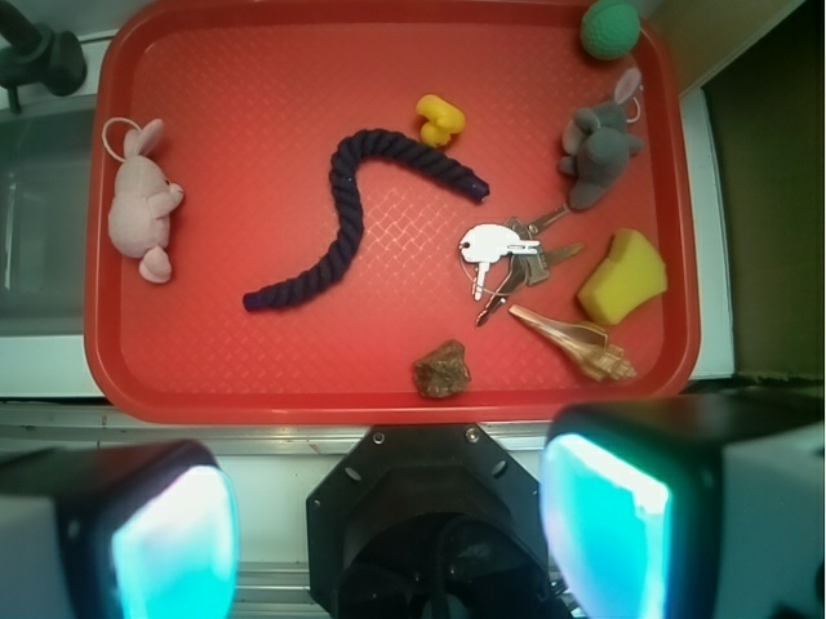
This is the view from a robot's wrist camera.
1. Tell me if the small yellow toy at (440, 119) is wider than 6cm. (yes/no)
no
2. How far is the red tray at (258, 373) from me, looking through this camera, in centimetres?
27.9
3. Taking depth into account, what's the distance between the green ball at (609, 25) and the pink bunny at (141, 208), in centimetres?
32.9
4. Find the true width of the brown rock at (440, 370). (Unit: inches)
1.3
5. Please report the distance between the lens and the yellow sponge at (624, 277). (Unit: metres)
0.268
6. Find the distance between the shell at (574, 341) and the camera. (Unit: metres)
0.275
